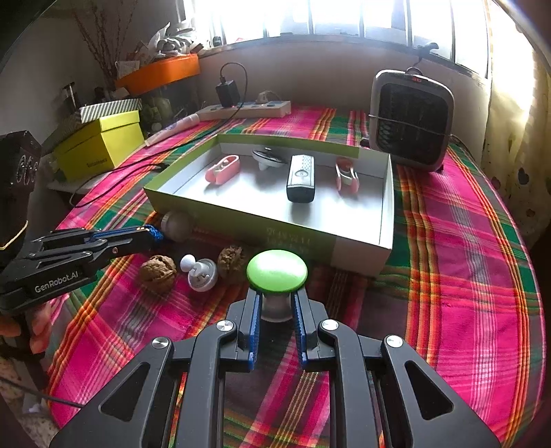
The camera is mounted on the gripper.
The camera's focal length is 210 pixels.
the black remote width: 1.0in
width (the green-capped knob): 1.3in
